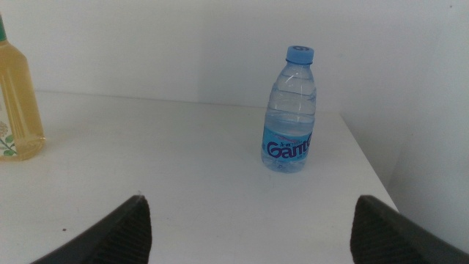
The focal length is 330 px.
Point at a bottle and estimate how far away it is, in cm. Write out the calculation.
Position in the image: (289, 123)
Edge pixels: (279, 170), (304, 47)
Apparent size = √((304 − 279)² + (170 − 47)²) = 126 px
Physical size ≈ 16.1 cm
Depth = focal length × physical size ÷ apparent size = 330 × 16.1 ÷ 126 = 42.2 cm
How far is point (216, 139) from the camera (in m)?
0.518
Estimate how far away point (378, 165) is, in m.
0.692
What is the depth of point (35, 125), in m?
0.433
